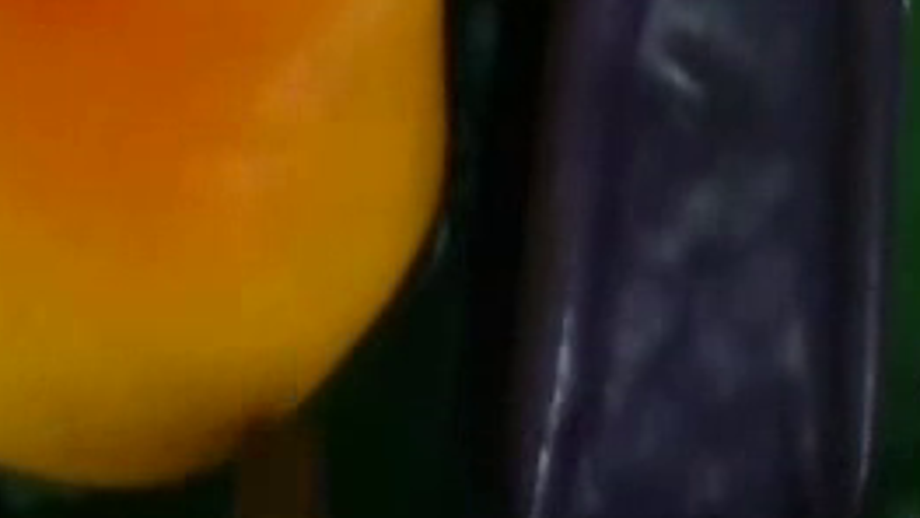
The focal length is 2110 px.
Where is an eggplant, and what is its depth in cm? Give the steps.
Pixel: (708, 218)
Edges: (543, 92), (895, 117)
Size in the image = √((895 - 543)² + (117 - 92)²) = 353 px
True size ≈ 3.2 cm
Depth = focal length · true size / size in the image = 2110 · 3.2 / 353 = 19.1 cm
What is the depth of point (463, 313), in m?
0.220
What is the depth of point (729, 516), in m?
0.186
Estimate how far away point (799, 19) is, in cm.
18.7
